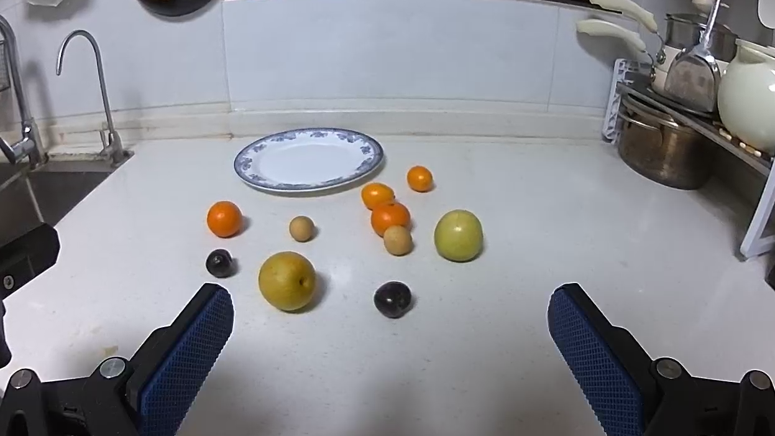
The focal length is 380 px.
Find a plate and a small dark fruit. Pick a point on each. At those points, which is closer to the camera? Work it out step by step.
Plate: at (300, 160), depth ≈ 55.9 cm
Small dark fruit: at (393, 298), depth ≈ 29.0 cm
Comparison: 29.0 < 55.9
Closer to the camera: small dark fruit
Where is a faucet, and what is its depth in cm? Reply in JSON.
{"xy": [110, 146], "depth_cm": 55.6}
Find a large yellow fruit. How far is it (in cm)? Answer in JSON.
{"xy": [286, 278], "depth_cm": 28.2}
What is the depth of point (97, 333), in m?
0.241
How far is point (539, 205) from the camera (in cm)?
46.2
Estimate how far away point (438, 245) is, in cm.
36.3
